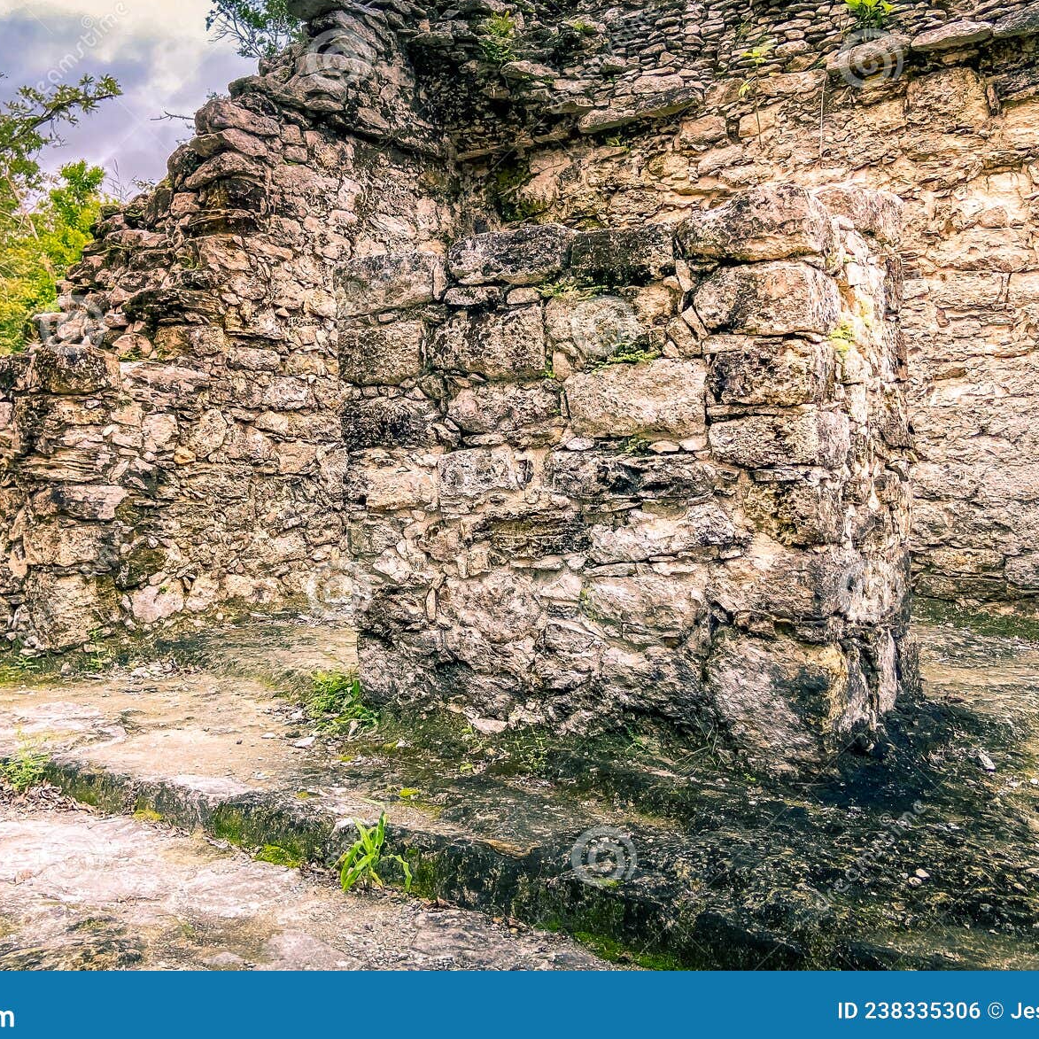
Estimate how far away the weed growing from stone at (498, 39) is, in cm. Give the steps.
Opposite edges: (498, 13), (498, 66)
Physical span ≈ 35.4 cm
Apparent span = 66 − 13 = 53 px
Focal length ≈ 950 px
Depth = focal length × physical span / apparent span = 950 × 35.4 / 53 = 634.5 cm
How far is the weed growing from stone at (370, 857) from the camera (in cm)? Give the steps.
Opposite edges: (380, 814), (380, 886)
Physical span ≈ 19.4 cm
Apparent span = 886 − 814 = 72 px
Depth = focal length × physical span / apparent span = 950 × 19.4 / 72 = 256.0 cm
